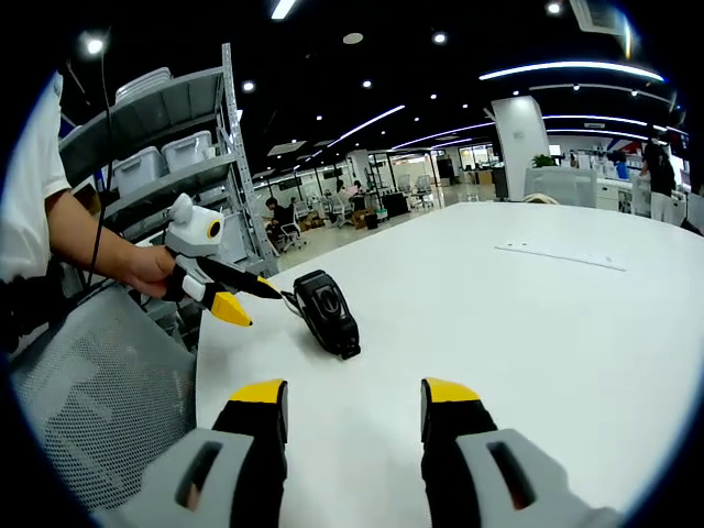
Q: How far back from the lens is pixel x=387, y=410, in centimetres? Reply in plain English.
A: Pixel x=387, y=410 has a depth from the camera of 17.0 cm.
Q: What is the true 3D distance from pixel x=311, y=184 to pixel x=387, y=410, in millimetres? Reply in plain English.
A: The vector from pixel x=311, y=184 to pixel x=387, y=410 has a length of 5772 mm.
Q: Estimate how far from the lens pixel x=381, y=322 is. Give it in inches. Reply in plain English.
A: The distance between the lens and pixel x=381, y=322 is 11.7 in.
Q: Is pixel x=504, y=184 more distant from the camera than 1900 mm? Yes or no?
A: yes
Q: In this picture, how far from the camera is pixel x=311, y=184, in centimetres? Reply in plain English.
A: Pixel x=311, y=184 appears at a camera distance of 534.8 cm.
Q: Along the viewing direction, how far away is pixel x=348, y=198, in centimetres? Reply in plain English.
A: From the lens, pixel x=348, y=198 is about 490.6 cm away.
